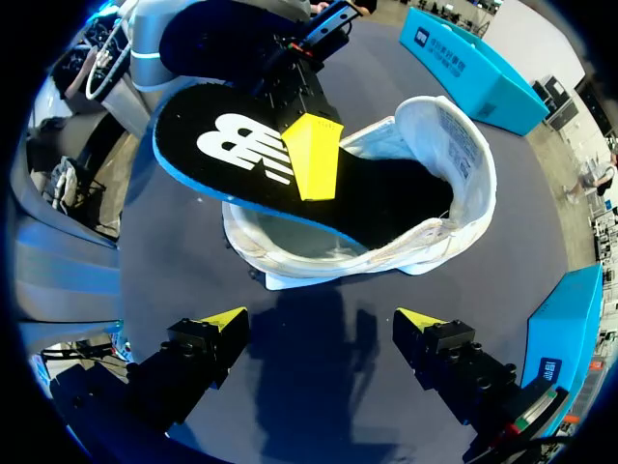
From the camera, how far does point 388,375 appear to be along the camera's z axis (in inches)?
7.09

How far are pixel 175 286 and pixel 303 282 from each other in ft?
0.513

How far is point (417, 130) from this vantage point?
0.322ft

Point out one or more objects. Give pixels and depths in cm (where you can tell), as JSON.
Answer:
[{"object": "shoe", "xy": [328, 256]}, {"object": "white-logoed insole", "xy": [225, 147], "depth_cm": 6.6}]

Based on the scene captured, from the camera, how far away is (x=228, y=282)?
19.5cm

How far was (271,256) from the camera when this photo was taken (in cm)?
10.7

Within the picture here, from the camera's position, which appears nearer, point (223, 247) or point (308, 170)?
point (308, 170)

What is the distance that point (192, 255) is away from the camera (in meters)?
0.199

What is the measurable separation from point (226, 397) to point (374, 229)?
0.797 ft

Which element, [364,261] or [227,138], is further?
[364,261]

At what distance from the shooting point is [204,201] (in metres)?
0.214

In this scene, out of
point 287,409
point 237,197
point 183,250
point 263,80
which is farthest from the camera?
point 183,250

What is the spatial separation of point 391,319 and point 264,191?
0.186m

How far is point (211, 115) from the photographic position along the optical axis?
6.3cm

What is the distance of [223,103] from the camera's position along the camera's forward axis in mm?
68

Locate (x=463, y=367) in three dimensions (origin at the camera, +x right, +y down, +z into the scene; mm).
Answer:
(47, 43, 45)

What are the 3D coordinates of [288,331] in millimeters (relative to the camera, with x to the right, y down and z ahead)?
(-34, 94, 188)

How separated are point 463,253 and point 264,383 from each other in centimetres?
28.4
